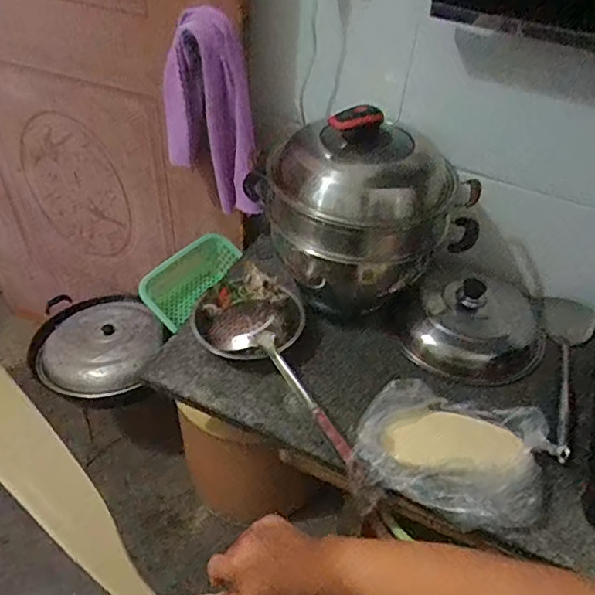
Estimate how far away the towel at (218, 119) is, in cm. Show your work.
Edge pixels: (207, 5), (224, 213)
Real size ≈ 40.2 cm
Size in the image = sqrt((224 - 207)^2 + (213 - 5)^2) = 209 px
Focal length ≈ 540 px
Depth = focal length * real size / size in the image = 540 * 40.2 / 209 = 103.9 cm
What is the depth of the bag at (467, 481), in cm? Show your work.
Edge pixels: (362, 415), (561, 452)
Real size ≈ 31.5 cm
Size in the image = sqrt((561 - 362)^2 + (452 - 415)^2) = 202 px
Depth = focal length * real size / size in the image = 540 * 31.5 / 202 = 84.2 cm
